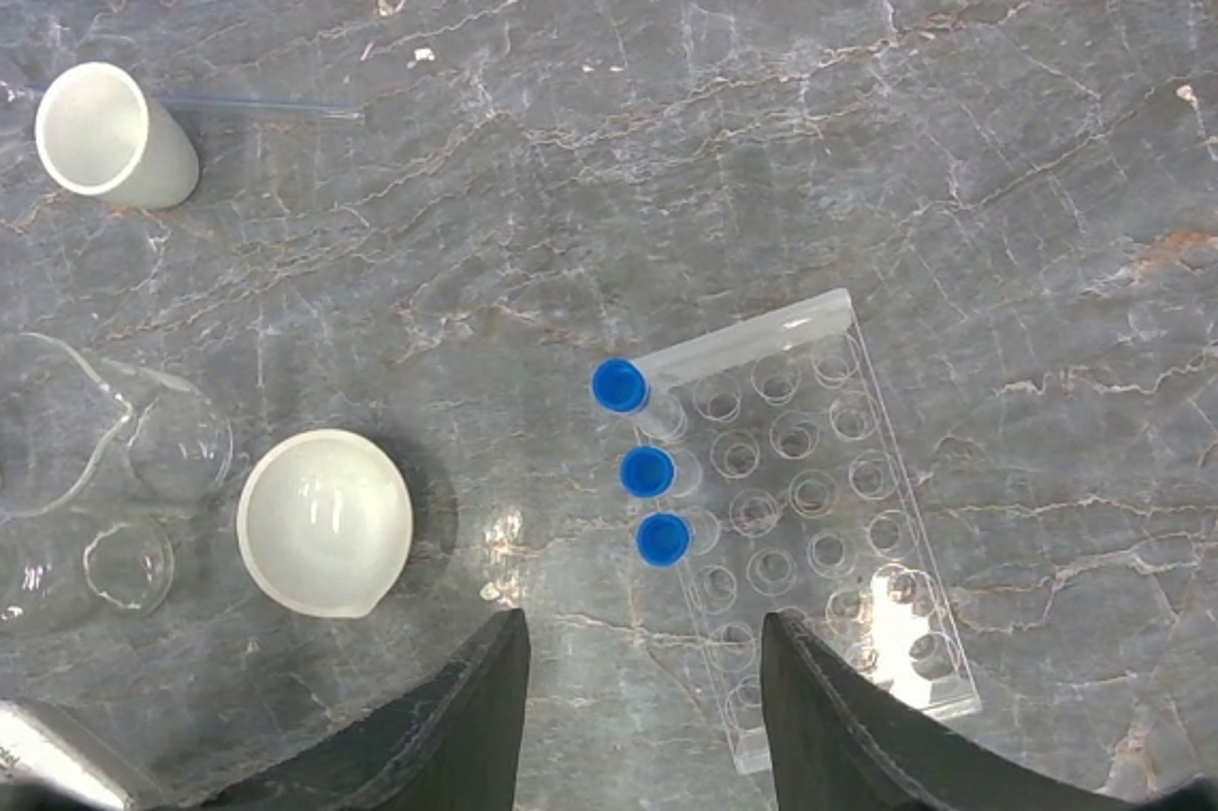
Which one is less deep in the scene, the blue cap at (x=662, y=538) or the small white cup?
a: the small white cup
b: the blue cap
b: the blue cap
Please work out how wide the blue cap at (x=662, y=538) is.
1.3 cm.
how far away is the small white round dish from the camera in this shot
a: 29.7 cm
b: 54.2 cm
c: 98.8 cm
a: 29.7 cm
